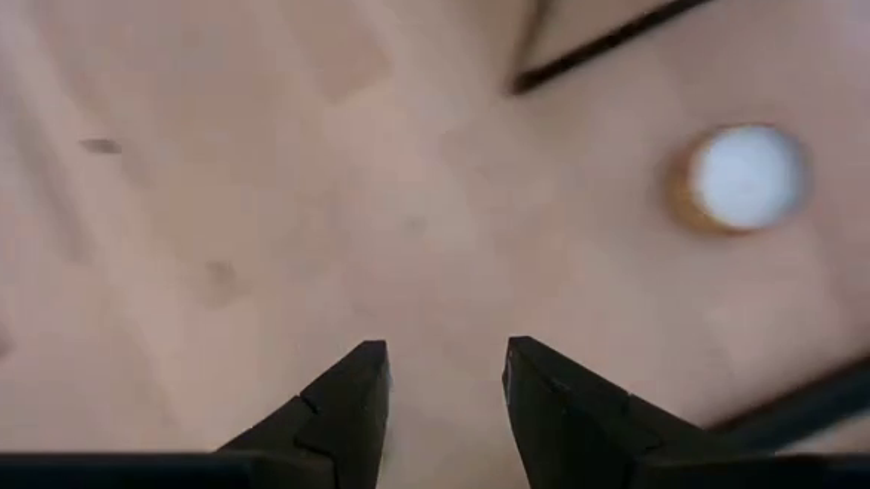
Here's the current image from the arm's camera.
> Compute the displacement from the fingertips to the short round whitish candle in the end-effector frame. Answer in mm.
Right by 172 mm / up by 10 mm / forward by 156 mm
